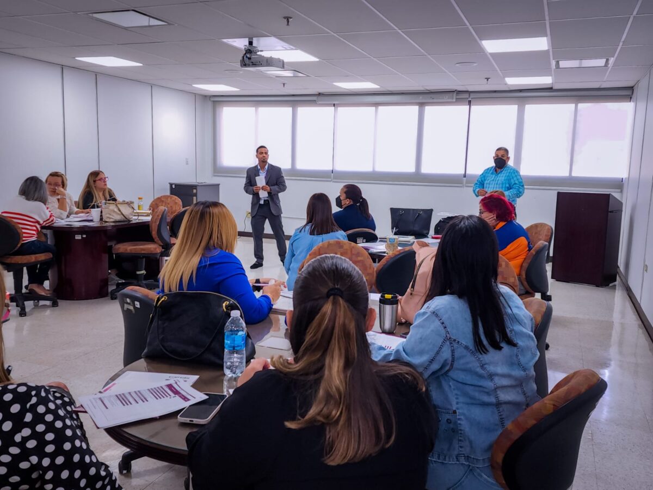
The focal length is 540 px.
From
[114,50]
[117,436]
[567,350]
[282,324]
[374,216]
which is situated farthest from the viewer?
[374,216]

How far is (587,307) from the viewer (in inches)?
238

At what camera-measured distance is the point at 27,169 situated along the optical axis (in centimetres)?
755

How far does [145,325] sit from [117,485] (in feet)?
3.63

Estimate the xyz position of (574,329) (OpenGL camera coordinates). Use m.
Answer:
(2.39, -0.81, -5.18)

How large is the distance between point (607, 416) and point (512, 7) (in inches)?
121

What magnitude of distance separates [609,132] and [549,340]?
529cm

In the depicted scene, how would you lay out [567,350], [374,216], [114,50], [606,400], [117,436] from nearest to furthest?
[117,436], [606,400], [567,350], [114,50], [374,216]

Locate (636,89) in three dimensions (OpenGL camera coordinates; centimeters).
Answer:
(456, 228, -790)

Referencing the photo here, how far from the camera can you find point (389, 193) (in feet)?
32.9

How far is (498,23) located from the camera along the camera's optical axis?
471cm

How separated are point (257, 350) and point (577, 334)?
12.9 ft

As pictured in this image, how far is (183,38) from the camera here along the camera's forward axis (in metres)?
5.72

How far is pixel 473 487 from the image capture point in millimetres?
1562

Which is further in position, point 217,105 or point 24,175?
point 217,105

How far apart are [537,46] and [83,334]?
5.18 metres

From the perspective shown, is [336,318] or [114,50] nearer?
[336,318]

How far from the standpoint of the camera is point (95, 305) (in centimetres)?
559

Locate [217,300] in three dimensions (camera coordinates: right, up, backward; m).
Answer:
(-0.38, -0.19, -1.88)

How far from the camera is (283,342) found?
219 centimetres

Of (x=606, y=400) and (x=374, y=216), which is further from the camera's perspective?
(x=374, y=216)

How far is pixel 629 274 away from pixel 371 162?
4.86m

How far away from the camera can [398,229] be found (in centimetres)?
717
